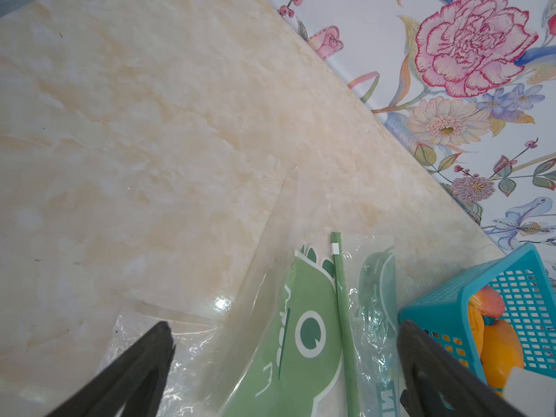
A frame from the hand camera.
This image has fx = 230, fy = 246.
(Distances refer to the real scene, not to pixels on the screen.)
distance between the spot at pixel column 433, row 17 and the spot at pixel column 75, row 291: 509 millimetres
camera range to the spot at pixel column 489, row 22: 304 millimetres
farther from camera (the spot at pixel column 49, row 264 vs the spot at pixel column 433, row 17): The spot at pixel column 433, row 17
the spot at pixel column 369, row 253 to the spot at pixel column 489, row 22 dist: 341 millimetres
the spot at pixel column 303, row 17 observed depth: 388 millimetres
distance camera to the spot at pixel column 75, row 291: 179 millimetres
the spot at pixel column 369, row 253 depth (from camera): 344 millimetres
